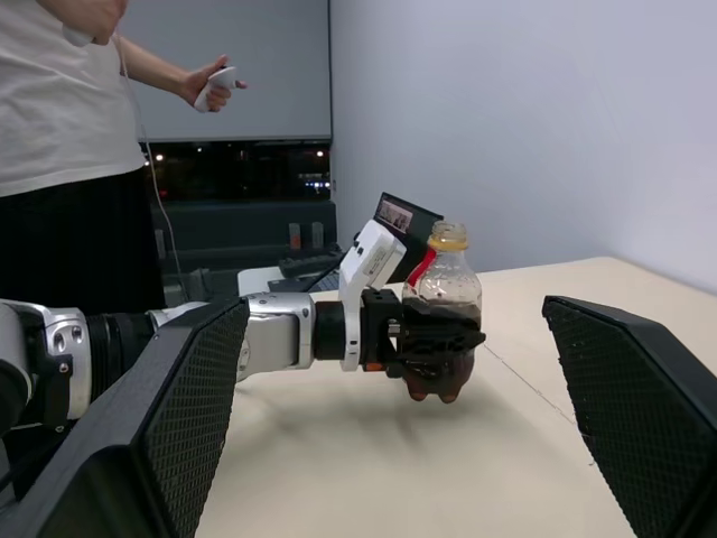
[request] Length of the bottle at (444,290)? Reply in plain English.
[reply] The span of the bottle at (444,290) along its longest direction is 14.8 cm.
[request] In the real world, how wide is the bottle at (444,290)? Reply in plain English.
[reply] A gripper closing on the bottle at (444,290) needs an opening of about 6.1 cm.
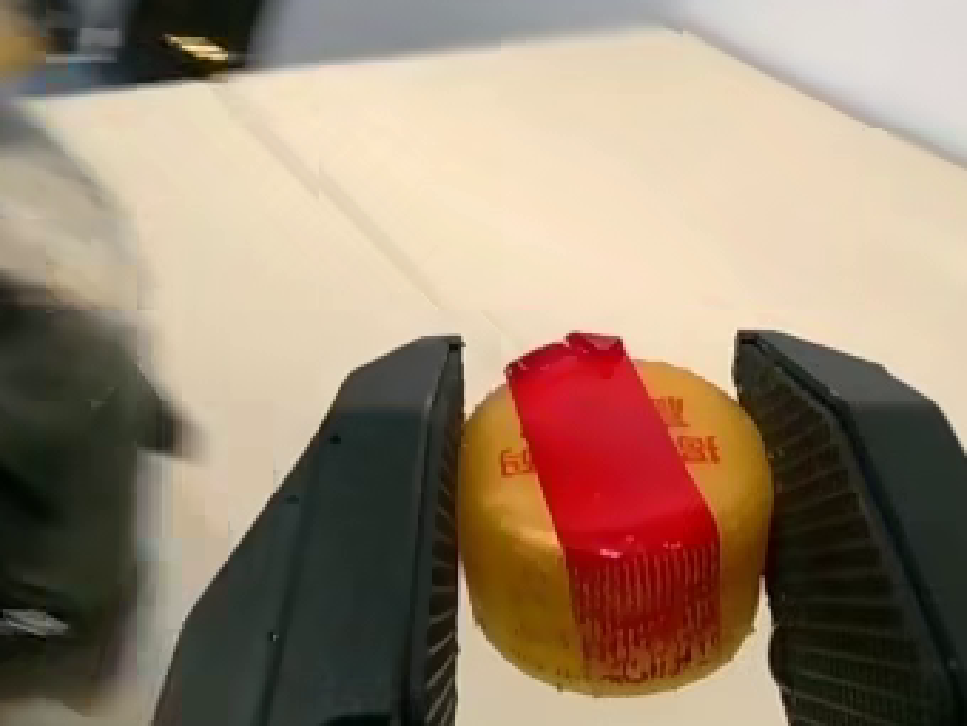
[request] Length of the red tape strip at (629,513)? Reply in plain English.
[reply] The span of the red tape strip at (629,513) along its longest direction is 3.0 cm.
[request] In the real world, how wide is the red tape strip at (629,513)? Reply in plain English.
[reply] A gripper closing on the red tape strip at (629,513) needs an opening of about 1.1 cm.
